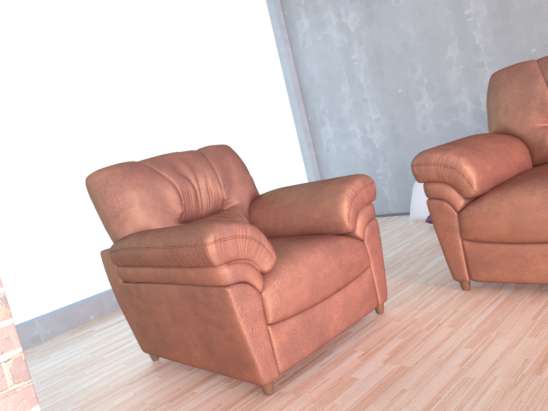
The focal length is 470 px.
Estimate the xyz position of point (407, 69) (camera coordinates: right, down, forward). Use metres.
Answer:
(1.10, -1.12, 3.91)

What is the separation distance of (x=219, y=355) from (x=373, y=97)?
10.2ft

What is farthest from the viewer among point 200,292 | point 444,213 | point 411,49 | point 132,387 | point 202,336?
point 411,49

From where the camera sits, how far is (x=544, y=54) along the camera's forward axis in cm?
319

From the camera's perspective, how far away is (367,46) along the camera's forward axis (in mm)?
4118

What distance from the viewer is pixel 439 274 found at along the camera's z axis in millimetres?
2437

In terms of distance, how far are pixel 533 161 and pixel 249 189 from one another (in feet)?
4.67

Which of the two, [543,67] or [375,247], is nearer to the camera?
[375,247]

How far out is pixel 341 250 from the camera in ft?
6.18

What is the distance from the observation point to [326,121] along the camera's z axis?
4634 millimetres

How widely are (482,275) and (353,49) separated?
277 centimetres

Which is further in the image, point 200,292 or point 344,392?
point 200,292

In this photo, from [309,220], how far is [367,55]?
8.45 feet

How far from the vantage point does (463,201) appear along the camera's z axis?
6.64 ft

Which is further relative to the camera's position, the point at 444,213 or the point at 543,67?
the point at 543,67

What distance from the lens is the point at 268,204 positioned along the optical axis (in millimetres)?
2311

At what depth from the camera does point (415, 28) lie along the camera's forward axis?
3783 mm

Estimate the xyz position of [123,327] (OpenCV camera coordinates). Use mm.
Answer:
(-904, 733, 2858)

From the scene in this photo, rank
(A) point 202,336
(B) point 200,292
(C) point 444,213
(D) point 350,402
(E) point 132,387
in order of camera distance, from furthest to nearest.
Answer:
(C) point 444,213, (E) point 132,387, (A) point 202,336, (B) point 200,292, (D) point 350,402

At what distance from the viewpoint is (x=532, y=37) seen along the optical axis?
10.6 feet

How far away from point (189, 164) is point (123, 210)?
0.42 meters

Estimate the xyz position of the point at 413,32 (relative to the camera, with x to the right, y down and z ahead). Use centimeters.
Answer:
(112, -138, 380)

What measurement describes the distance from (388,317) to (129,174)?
1.29 meters
